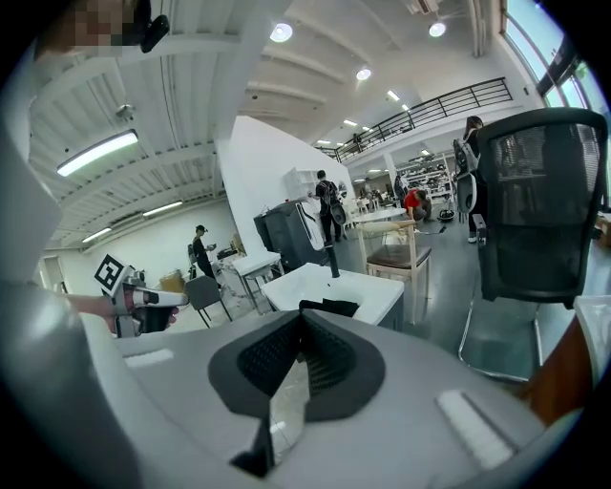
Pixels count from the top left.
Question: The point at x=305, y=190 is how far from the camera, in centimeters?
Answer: 326.8

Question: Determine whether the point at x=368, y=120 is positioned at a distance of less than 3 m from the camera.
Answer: no

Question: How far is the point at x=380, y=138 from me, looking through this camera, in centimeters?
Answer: 422.2

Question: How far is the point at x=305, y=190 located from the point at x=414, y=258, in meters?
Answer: 2.939

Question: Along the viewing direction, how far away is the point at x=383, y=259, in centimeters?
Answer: 91.3

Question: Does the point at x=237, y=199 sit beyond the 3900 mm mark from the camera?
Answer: no

